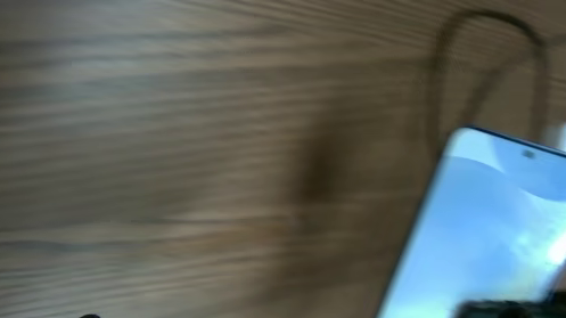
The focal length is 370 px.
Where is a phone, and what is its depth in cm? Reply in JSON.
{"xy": [514, 198], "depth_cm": 17.1}
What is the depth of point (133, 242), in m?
0.224
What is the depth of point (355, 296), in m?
0.356
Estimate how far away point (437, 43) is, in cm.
31.3
